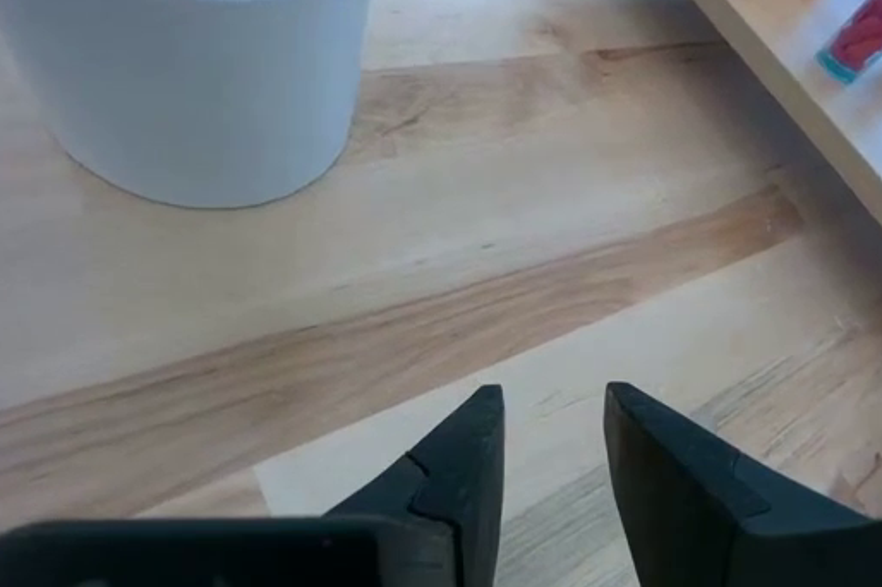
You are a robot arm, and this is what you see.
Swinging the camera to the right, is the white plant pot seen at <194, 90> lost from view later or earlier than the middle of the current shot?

earlier

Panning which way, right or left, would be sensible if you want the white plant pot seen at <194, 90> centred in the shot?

left

